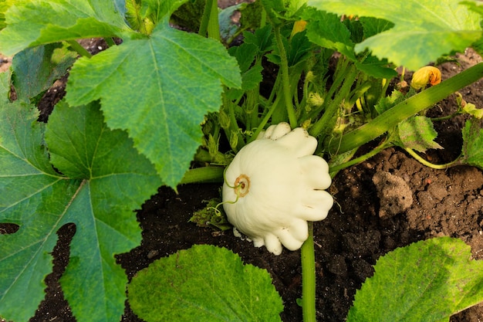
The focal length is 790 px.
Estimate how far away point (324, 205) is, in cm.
101.7
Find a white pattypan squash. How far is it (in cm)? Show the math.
Location: (277, 188)
Endpoints: (263, 245), (289, 126)
Span in pixels = √((289 − 263)² + (245 − 126)²) = 122 px
Physical span ≈ 15.6 cm
Distance = focal length × physical span / span in pixels = 790 × 15.6 / 122 = 101.0 cm
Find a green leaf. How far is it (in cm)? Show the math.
Location: (157, 92)
Endpoints: (68, 83), (239, 86)
Span in pixels = √((239 − 68)² + (86 − 83)²) = 171 px
Physical span ≈ 18.2 cm
Distance = focal length × physical span / span in pixels = 790 × 18.2 / 171 = 84.1 cm
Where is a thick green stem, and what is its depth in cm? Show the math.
Location: (285, 79)
Endpoints: (277, 26), (293, 127)
Span in pixels = √((293 − 277)² + (127 − 26)²) = 102 px
Physical span ≈ 13.1 cm
Distance = focal length × physical span / span in pixels = 790 × 13.1 / 102 = 101.5 cm
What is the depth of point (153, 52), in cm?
86.5
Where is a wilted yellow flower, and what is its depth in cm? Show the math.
Location: (426, 77)
Endpoints: (411, 83), (440, 72)
Span in pixels = √((440 − 411)² + (83 − 72)²) = 31 px
Physical span ≈ 4.4 cm
Distance = focal length × physical span / span in pixels = 790 × 4.4 / 31 = 112.1 cm
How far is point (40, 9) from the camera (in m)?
0.900
